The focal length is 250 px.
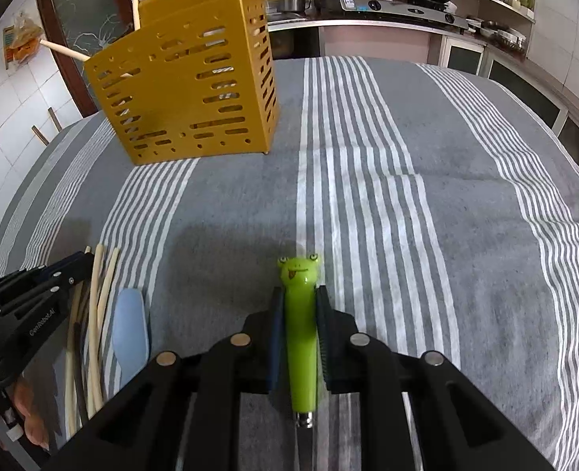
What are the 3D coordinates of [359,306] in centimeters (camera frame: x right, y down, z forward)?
(3.5, 3.6, 11.8)

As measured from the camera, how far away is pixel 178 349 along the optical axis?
115mm

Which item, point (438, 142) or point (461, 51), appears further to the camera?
point (461, 51)

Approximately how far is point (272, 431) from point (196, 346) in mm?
60

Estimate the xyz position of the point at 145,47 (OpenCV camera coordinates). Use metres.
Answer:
(-0.105, -0.132, 0.112)

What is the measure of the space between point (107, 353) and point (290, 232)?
149 millimetres

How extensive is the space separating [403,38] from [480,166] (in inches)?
39.35

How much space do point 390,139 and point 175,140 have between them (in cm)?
18.5

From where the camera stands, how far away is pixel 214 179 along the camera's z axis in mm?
180

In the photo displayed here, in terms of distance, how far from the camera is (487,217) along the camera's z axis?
12.9 centimetres

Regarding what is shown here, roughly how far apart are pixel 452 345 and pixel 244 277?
0.12m

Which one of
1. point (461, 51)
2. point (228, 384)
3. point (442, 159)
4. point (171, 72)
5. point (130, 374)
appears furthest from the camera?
point (461, 51)

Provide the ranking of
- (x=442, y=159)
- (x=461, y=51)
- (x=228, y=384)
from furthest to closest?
(x=461, y=51) → (x=442, y=159) → (x=228, y=384)

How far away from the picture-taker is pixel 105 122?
0.990 ft

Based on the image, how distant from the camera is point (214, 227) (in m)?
0.15

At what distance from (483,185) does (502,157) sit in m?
0.06

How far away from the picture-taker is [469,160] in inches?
6.28

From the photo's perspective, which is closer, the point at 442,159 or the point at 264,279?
the point at 264,279

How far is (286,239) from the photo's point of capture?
14.3 centimetres

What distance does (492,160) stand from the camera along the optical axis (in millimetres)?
156

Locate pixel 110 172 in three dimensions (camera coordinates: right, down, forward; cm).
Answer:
(-20.3, -6.9, 21.5)

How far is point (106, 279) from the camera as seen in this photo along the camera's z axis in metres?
0.14

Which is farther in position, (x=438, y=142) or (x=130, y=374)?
(x=438, y=142)
